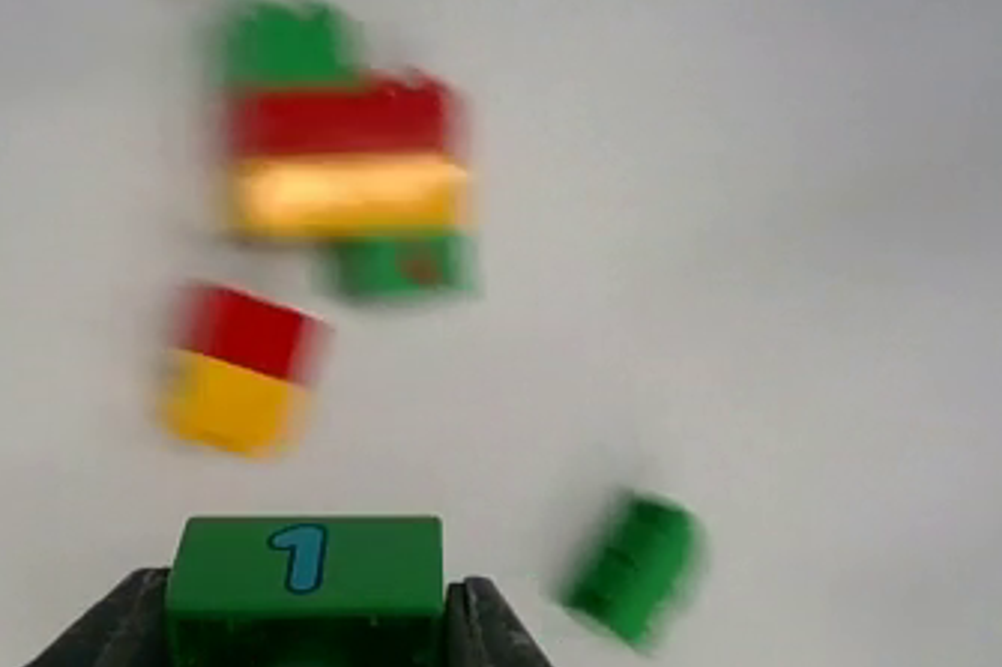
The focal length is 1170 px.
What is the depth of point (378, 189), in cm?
32.0
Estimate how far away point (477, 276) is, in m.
0.37
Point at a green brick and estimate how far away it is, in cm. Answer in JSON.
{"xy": [303, 617], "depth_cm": 13.0}
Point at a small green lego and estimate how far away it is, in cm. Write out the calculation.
Pixel: (641, 563)
Edges: (605, 627), (676, 505)
Size in the image = sqrt((676 - 605)**2 + (627 - 505)**2) = 141 px
Physical size ~ 4.8 cm
Distance = focal length * physical size / size in the image = 1170 * 4.8 / 141 = 39.8 cm
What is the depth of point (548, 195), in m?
0.38
